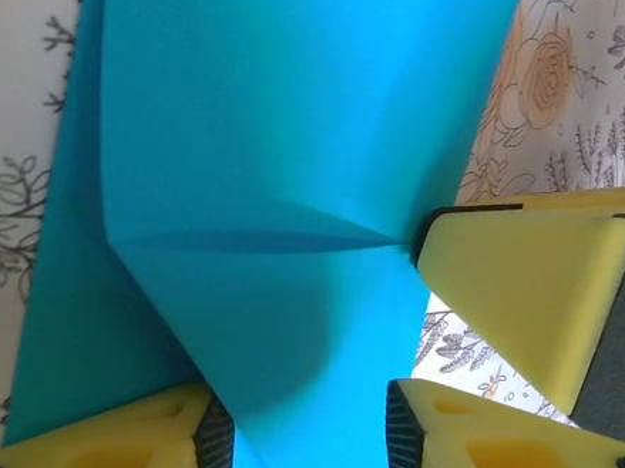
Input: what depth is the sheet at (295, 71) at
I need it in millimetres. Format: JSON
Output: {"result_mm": 87}
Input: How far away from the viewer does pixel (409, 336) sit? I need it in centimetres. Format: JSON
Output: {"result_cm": 13.2}
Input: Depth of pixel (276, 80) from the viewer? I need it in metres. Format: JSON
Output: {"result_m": 0.085}
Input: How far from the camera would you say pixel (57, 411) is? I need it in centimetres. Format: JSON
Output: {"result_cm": 7.6}
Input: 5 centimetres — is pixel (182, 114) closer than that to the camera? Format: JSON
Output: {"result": false}
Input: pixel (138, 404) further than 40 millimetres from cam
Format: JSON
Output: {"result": true}
